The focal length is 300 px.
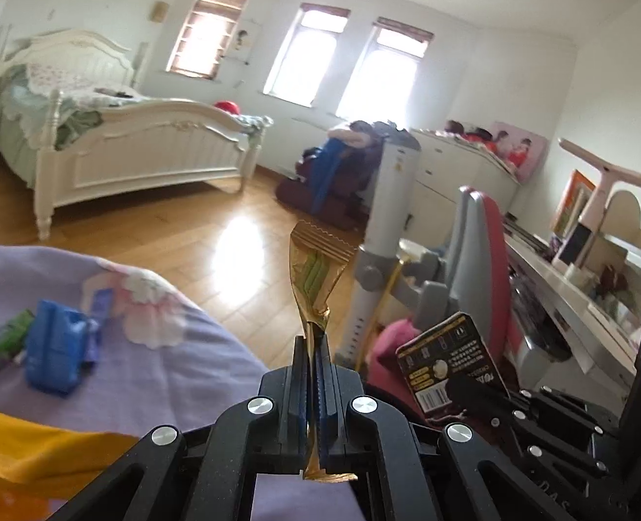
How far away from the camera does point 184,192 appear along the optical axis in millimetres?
2055

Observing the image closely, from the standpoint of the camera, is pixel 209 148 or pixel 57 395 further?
pixel 209 148

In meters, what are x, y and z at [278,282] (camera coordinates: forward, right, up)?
(1.487, -0.208, -0.107)

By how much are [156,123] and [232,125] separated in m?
0.71

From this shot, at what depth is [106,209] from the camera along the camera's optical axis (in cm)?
141.8

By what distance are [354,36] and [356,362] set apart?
346.5cm

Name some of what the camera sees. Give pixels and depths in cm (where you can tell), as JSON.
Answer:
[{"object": "flat black packet", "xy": [447, 364], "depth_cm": 16.2}, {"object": "yellow bag", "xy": [24, 448]}, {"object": "blue packet", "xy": [53, 345], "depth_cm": 15.7}, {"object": "desk", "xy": [587, 300]}, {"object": "purple flowered tablecloth", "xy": [186, 354], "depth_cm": 24.4}]

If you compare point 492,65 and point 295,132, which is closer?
point 492,65

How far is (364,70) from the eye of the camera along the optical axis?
2.88 metres

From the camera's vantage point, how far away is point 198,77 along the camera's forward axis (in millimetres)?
3056

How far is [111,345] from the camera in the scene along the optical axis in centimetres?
21.5

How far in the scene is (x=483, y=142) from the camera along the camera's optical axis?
195.9 centimetres

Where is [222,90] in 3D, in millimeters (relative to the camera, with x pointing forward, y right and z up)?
(3247, -1197, 2164)

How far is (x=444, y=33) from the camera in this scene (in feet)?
7.83

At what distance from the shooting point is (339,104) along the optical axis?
302.1 cm

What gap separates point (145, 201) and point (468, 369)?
199.7 centimetres

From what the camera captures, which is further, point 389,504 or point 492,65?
point 492,65

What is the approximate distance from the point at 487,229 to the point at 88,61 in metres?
3.64
